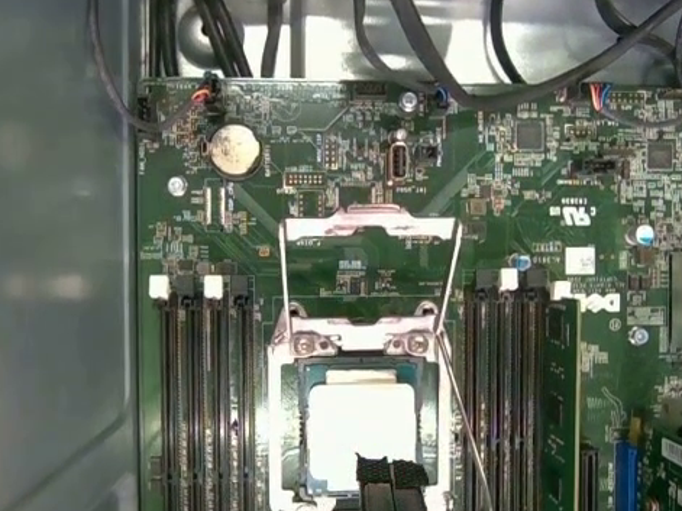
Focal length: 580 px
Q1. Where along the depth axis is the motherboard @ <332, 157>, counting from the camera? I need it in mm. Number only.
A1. 242

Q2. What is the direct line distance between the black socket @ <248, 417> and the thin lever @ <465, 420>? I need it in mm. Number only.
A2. 91

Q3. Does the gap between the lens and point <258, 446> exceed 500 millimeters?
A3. No.

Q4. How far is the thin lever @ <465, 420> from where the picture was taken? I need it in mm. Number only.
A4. 241

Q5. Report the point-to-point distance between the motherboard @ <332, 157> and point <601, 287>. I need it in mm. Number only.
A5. 130

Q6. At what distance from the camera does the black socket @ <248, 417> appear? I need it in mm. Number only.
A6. 238

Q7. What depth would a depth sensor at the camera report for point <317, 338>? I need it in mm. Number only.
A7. 236

